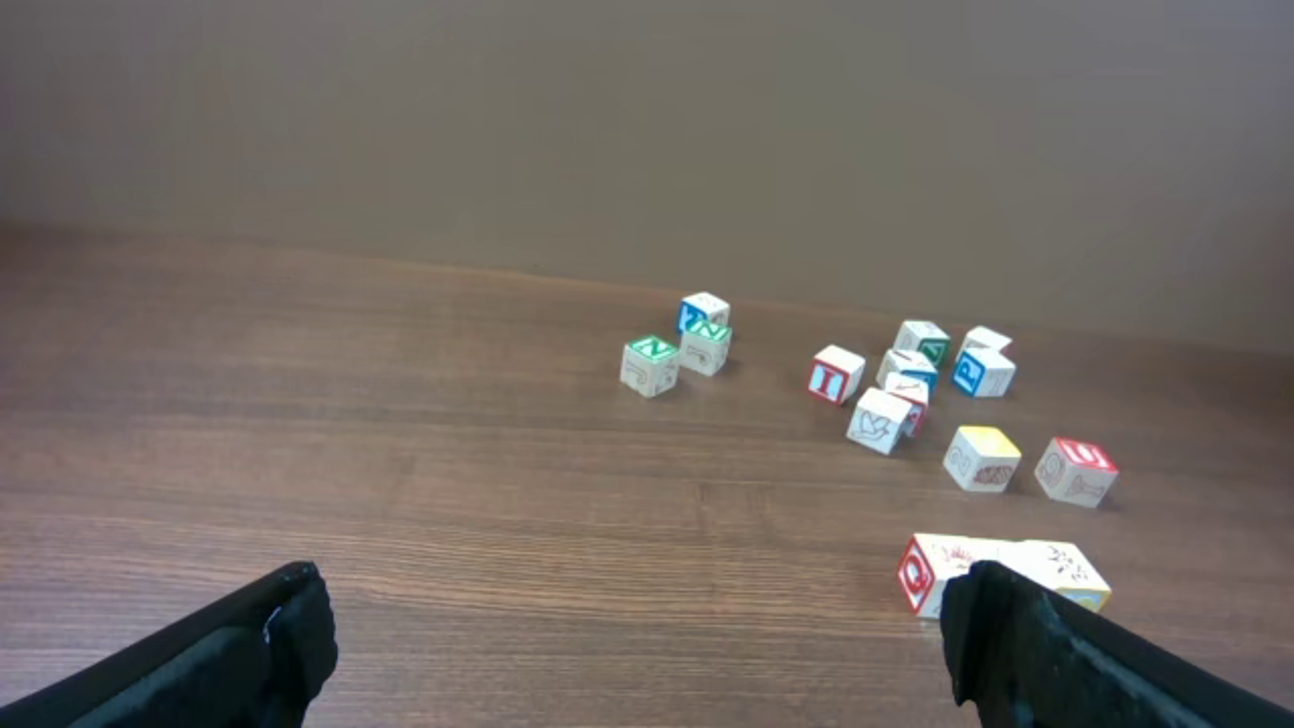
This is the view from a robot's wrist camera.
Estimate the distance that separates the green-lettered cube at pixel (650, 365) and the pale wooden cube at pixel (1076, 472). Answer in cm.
roughly 27.9 centimetres
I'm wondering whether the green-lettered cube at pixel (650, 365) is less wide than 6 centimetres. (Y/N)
Y
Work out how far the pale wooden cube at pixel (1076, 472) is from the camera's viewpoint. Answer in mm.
roughly 409 millimetres
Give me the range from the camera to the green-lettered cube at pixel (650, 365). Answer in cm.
roughly 44.9 centimetres
